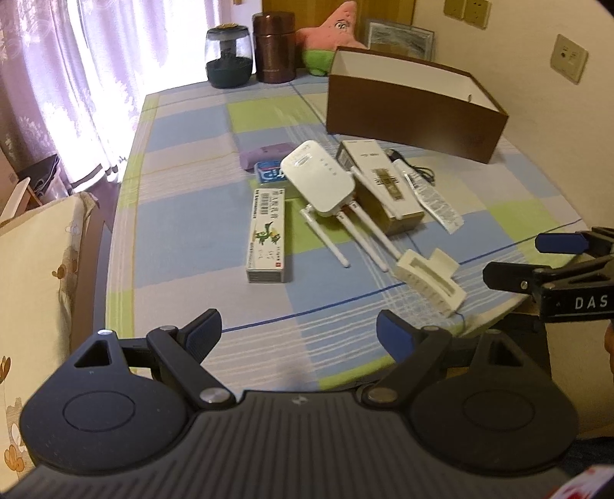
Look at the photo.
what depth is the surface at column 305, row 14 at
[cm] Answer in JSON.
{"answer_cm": 60.7}

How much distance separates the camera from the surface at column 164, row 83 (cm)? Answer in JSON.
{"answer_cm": 129.2}

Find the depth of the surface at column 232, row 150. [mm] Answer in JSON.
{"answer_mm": 461}

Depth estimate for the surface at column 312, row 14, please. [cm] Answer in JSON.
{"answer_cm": 61.2}

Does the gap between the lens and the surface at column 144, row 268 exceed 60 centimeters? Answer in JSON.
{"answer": false}

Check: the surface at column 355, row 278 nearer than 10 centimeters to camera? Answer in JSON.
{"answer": false}

